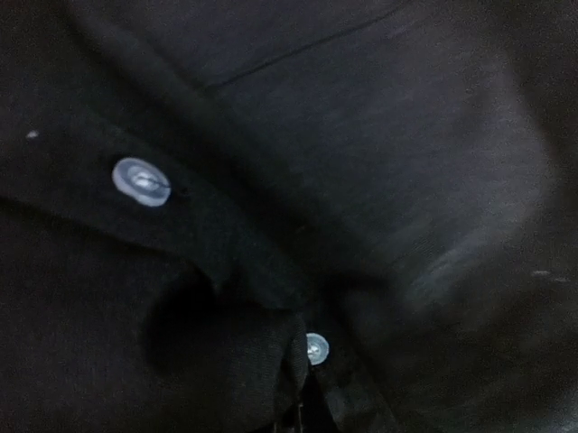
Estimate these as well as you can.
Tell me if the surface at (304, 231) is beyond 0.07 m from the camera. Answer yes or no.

yes

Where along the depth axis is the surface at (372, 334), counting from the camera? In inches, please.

I'd estimate 6.0 in.

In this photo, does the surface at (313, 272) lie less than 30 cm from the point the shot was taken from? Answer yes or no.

yes

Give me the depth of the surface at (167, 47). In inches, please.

Maybe 4.4 in.

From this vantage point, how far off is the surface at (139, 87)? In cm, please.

I'd say 10.9 cm.

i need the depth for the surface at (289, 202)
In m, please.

Close to 0.135 m.

